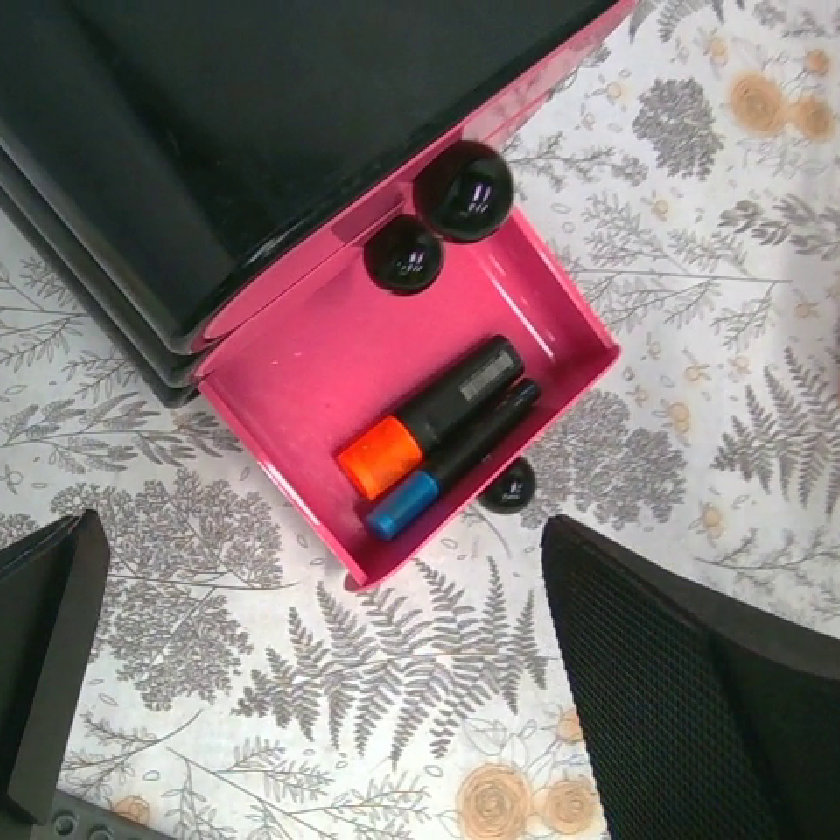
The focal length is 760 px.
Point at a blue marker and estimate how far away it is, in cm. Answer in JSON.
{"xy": [468, 447], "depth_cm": 34.9}
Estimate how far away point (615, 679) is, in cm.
10.9
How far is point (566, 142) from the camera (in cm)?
41.7
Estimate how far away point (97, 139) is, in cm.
17.8
